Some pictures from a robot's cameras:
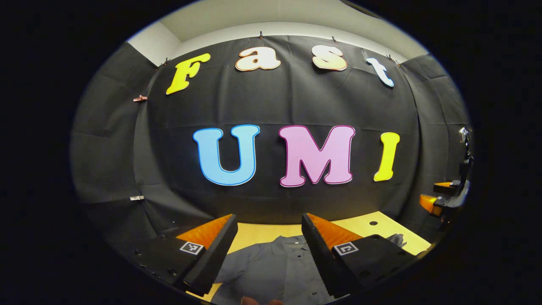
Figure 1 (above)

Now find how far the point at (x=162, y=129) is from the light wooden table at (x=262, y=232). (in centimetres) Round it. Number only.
88
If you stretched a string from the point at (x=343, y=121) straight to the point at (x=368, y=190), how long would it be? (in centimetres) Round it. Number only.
46
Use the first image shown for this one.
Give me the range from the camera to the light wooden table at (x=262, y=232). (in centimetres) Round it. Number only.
64
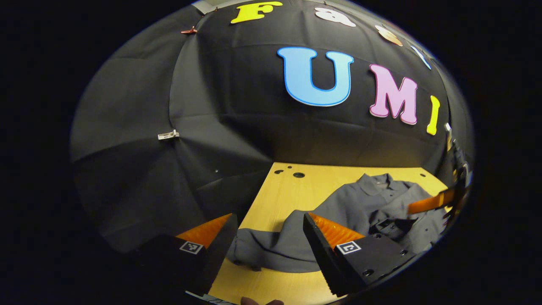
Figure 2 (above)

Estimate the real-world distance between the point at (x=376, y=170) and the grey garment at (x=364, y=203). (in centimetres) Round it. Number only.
37
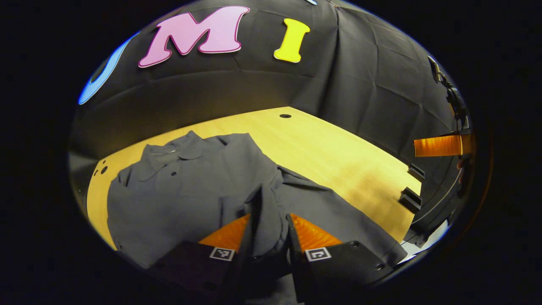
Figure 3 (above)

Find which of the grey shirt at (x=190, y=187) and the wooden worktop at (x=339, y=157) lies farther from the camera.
wooden worktop
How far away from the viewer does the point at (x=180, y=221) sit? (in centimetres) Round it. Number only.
16
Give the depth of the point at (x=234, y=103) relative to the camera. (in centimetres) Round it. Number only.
52
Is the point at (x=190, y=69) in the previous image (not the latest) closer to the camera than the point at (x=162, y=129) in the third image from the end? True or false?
true
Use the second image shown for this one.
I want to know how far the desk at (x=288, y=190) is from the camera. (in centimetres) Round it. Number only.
48
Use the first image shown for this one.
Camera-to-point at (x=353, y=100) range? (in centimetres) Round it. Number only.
53
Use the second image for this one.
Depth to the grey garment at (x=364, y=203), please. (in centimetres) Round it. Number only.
35
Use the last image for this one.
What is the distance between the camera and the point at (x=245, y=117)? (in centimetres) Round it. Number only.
55
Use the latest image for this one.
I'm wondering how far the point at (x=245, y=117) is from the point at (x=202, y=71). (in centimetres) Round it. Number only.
29
